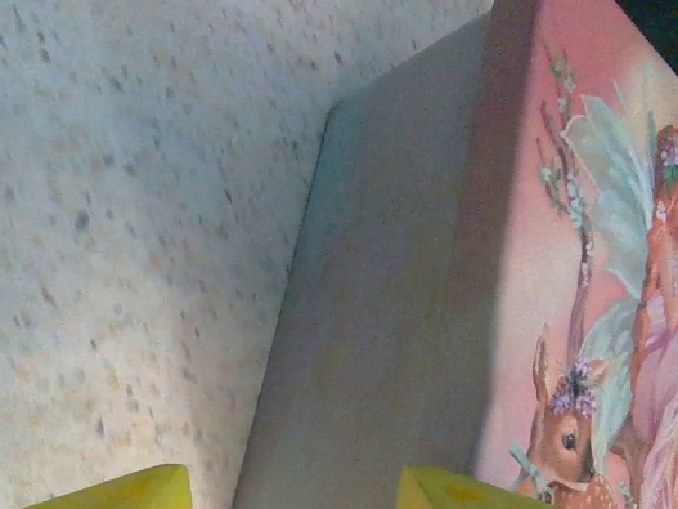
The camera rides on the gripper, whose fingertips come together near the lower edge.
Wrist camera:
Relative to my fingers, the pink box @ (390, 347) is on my right.
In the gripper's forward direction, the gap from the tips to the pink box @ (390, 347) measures 0.038 metres.
